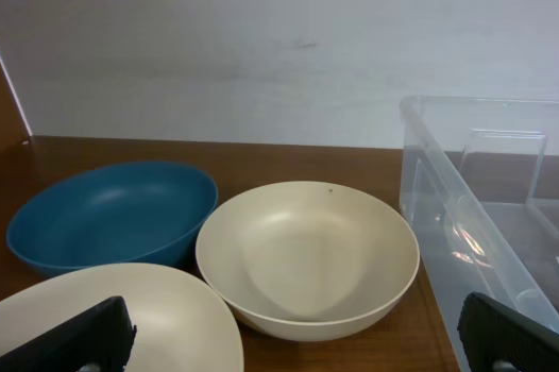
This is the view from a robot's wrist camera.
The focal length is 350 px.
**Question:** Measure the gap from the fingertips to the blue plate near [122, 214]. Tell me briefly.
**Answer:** It measures 397 millimetres.

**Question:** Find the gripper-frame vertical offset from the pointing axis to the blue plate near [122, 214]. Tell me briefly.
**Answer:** The gripper should go 140 millimetres down.

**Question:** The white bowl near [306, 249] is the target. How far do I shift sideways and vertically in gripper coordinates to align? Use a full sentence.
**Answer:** It's 7 millimetres to the right and 147 millimetres down in the gripper's frame.

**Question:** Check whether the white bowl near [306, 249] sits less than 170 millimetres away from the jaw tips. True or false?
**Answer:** false

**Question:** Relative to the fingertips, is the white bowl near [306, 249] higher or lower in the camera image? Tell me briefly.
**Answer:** In the camera image, the white bowl near [306, 249] appears higher than the fingertips.

